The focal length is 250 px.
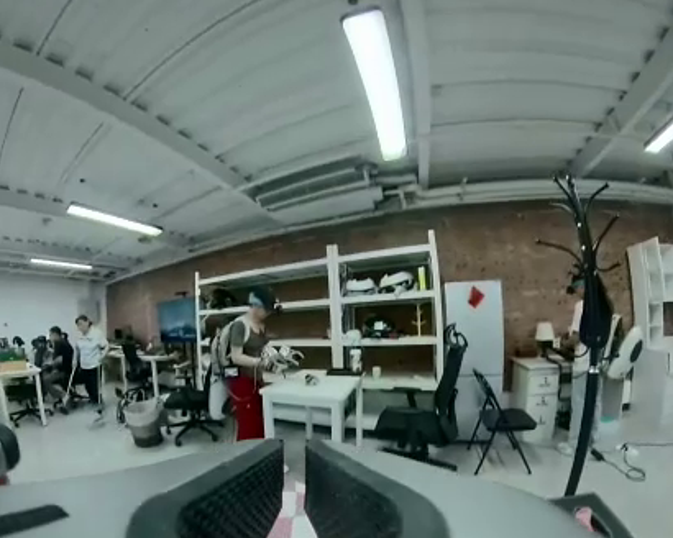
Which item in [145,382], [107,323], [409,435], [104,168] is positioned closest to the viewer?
[409,435]

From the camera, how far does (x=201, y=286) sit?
11.234ft

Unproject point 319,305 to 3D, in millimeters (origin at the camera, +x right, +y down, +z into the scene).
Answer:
(-195, 423, 2846)

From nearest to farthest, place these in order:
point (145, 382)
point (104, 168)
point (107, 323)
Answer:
point (104, 168) → point (145, 382) → point (107, 323)

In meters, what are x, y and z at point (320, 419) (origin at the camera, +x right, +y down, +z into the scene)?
(-0.133, 1.599, 2.344)

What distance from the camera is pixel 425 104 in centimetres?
173.7

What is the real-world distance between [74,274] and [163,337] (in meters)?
3.406

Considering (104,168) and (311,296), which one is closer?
(104,168)

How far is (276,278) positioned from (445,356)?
229.1cm

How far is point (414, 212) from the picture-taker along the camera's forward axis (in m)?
3.147

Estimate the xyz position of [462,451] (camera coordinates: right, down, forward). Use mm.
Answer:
(1220, 1593, 1802)

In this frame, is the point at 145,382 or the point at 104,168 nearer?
the point at 104,168

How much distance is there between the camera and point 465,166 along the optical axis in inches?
111.13

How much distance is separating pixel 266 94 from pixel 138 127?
1055 millimetres

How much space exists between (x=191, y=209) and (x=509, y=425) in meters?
4.333

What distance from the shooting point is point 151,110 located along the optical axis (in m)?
1.609

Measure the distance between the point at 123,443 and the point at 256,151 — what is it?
3.449 meters

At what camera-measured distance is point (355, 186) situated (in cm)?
270.6

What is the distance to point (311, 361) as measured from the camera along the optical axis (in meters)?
3.127

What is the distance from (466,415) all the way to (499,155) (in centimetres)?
276.0

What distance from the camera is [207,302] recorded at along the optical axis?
10.392 feet

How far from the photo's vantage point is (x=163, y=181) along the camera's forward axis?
2.511 m

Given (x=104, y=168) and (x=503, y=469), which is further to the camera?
(x=104, y=168)
